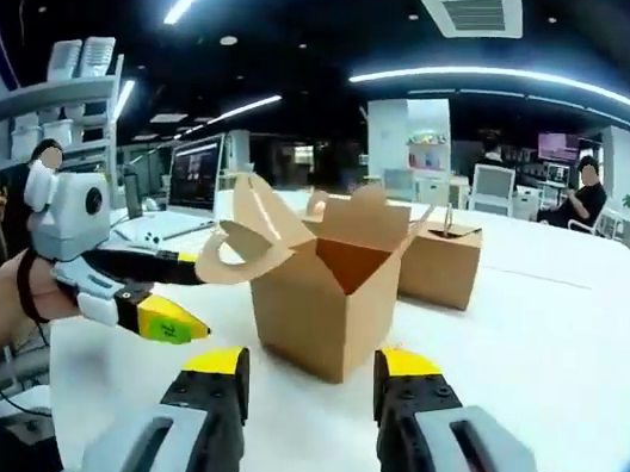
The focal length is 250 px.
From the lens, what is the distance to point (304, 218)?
1.180 ft

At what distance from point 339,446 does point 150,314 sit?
0.14 metres

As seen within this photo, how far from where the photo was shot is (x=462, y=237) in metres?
0.26

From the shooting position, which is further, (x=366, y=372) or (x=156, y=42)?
(x=156, y=42)

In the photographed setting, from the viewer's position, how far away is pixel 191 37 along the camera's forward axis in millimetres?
2073

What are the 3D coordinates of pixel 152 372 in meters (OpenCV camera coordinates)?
(-0.144, 0.123, 0.165)

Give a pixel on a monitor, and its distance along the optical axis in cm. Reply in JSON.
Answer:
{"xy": [196, 172], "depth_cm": 71.7}

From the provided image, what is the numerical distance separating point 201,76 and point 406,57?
3191mm

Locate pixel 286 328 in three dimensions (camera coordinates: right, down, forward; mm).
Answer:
(-22, 72, 187)

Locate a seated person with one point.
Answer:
(584, 203)

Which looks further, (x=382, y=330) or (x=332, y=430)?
(x=382, y=330)

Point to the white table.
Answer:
[569,337]

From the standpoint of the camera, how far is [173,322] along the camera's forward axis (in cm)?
12.7

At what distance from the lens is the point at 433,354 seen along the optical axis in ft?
0.64

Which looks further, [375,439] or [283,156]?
[283,156]

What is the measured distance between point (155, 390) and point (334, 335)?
0.16m

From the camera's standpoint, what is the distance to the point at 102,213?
0.16 meters

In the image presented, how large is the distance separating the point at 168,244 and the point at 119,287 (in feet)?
1.41

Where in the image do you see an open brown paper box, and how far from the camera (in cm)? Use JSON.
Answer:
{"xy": [326, 297], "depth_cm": 15.3}

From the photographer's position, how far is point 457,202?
2.88 metres

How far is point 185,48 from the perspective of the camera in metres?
2.28
